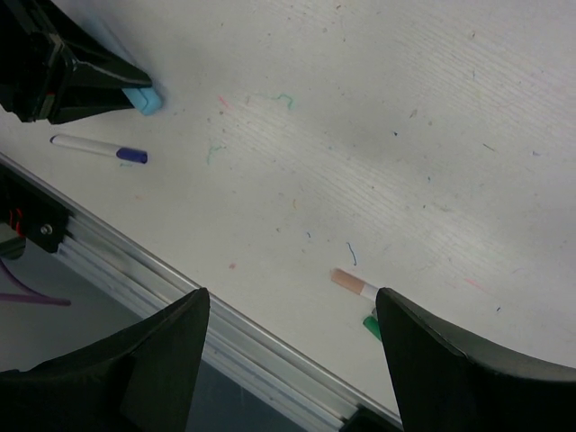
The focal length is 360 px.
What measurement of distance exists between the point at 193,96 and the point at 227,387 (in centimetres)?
34.0

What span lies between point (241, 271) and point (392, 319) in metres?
0.27

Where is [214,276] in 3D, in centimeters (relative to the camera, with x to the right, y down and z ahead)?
(-9.0, 6.1, 39.5)

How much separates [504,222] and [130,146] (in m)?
0.36

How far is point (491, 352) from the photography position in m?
0.08

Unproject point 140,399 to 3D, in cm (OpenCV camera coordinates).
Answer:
(-3.8, 4.3, 8.5)

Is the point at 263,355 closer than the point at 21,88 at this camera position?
No

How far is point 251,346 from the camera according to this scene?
1.338 feet

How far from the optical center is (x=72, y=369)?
0.07 metres

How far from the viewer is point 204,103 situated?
33.3 centimetres

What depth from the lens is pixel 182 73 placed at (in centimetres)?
33.0

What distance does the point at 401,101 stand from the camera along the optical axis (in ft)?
0.92

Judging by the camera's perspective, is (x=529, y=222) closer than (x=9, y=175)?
Yes

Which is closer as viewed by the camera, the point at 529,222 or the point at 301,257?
the point at 529,222

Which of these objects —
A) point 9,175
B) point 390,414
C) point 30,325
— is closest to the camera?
point 390,414

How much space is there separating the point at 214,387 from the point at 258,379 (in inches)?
2.66

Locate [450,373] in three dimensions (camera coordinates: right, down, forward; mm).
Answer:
(37, 36, 83)

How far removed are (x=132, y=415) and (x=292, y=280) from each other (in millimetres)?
287

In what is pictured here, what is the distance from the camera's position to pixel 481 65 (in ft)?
0.84

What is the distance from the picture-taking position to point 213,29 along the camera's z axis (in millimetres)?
308

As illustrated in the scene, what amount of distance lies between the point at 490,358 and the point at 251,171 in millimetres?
288

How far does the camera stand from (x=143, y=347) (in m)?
0.09

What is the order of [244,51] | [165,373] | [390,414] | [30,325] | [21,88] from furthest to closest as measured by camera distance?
[30,325]
[390,414]
[244,51]
[21,88]
[165,373]
